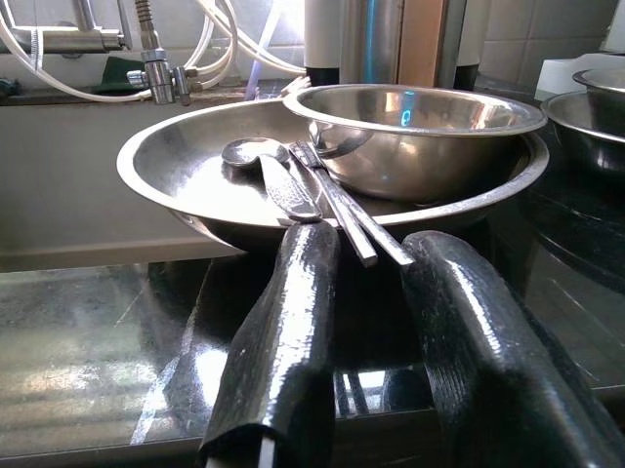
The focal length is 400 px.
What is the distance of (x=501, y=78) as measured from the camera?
0.628 m

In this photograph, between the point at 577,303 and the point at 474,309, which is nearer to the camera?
the point at 474,309

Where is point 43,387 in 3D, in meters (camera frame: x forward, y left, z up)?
(0.107, 0.073, -0.044)

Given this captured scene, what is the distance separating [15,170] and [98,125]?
0.444ft

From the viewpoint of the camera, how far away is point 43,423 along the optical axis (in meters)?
0.099

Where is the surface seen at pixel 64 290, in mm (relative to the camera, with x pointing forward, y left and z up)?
(145, 91, -23)

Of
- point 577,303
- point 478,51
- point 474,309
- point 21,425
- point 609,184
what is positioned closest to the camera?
point 474,309

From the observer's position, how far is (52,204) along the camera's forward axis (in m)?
0.559

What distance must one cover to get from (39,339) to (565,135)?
26.4 centimetres

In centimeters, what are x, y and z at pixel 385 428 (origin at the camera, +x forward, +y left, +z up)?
(9.6, -1.8, -5.0)

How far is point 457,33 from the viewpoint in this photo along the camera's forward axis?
34.3 cm

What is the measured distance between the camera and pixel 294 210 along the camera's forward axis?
13.3 cm

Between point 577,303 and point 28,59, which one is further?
point 28,59

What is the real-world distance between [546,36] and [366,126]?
59.9cm

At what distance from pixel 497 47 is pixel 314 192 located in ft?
1.911

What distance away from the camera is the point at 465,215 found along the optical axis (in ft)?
0.463

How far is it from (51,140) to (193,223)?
1.620 feet

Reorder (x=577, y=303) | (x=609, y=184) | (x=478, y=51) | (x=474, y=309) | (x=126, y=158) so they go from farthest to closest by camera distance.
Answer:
(x=478, y=51) → (x=609, y=184) → (x=126, y=158) → (x=577, y=303) → (x=474, y=309)

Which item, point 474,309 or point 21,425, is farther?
point 21,425

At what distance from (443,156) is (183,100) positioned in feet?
1.053

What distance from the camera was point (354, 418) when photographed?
0.096 meters

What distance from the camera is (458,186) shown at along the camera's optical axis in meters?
0.186

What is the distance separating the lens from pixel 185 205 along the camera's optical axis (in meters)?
0.135
